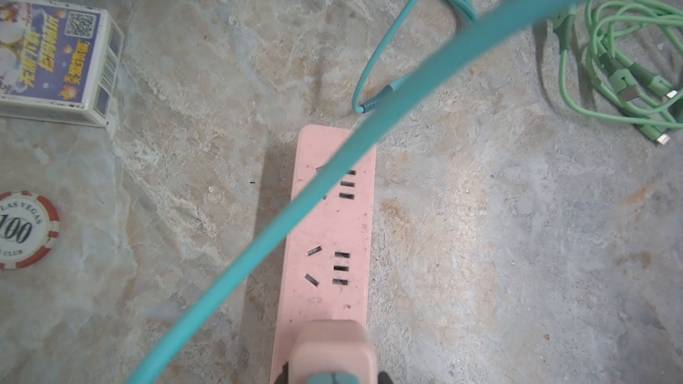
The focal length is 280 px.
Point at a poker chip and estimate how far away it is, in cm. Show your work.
Position in the image: (15, 230)
Edges: (15, 191), (15, 268)
Apparent size = 268 - 191 = 77 px
Real size: about 3.9 cm
Depth = focal length * real size / apparent size = 280 * 3.9 / 77 = 14.2 cm
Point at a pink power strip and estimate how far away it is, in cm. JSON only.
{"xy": [327, 249], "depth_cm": 13.7}
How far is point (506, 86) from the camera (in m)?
0.207
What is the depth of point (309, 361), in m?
0.080
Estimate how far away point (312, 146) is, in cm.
15.0
